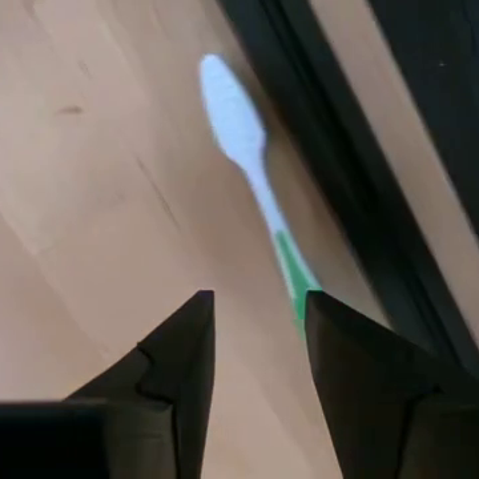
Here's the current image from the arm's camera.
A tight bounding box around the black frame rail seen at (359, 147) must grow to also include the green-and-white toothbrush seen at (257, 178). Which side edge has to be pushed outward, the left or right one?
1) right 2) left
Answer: 2) left
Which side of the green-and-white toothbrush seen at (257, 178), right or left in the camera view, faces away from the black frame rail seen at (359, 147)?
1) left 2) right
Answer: 1) left
